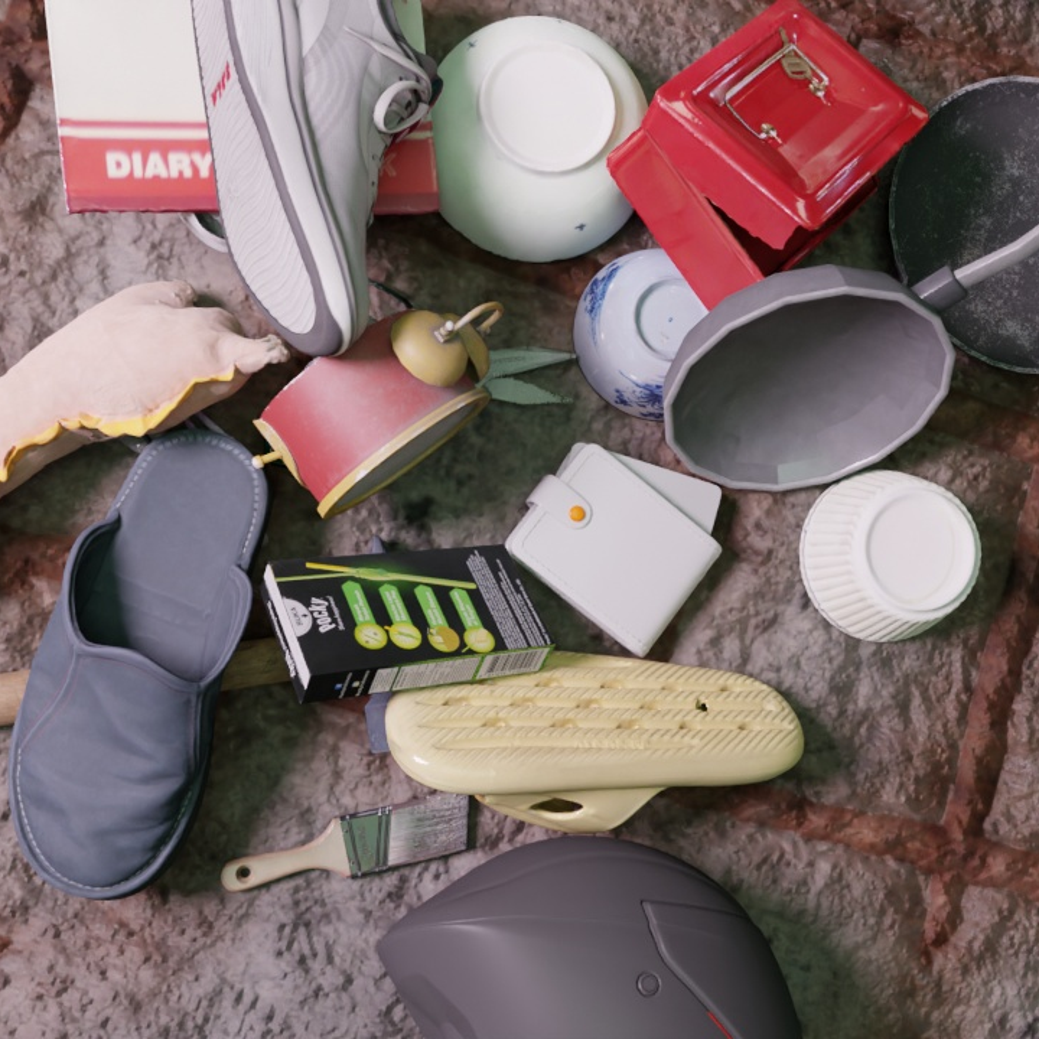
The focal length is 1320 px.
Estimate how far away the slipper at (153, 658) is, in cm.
71.5
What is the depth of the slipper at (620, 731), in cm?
79.6
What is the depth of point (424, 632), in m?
0.741
